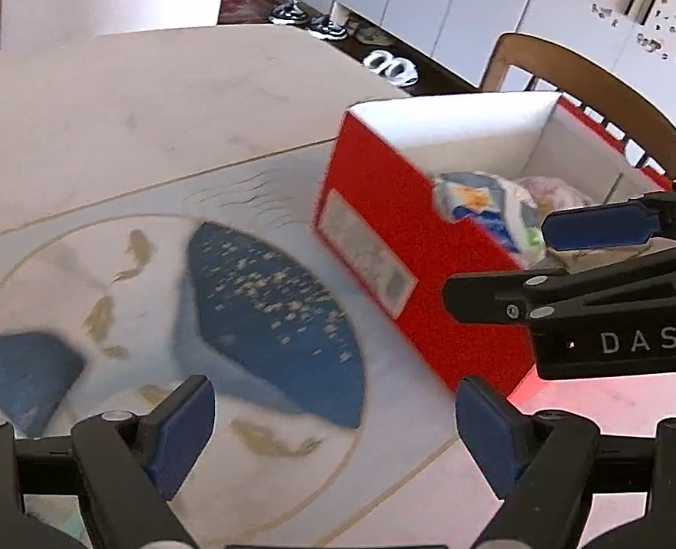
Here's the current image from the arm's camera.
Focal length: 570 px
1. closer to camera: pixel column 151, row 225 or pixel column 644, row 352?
Pixel column 644, row 352 is closest.
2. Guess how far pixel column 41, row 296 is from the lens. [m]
I'd say 0.333 metres.
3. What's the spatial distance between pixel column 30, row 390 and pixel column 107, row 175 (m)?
Looks like 0.205 metres.
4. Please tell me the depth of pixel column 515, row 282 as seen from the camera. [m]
Maybe 0.186 metres.
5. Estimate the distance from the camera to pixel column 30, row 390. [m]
It's 0.287 metres away.
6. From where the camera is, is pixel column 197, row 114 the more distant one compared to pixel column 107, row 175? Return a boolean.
True
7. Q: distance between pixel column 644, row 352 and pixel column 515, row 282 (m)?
Close to 0.060 metres.
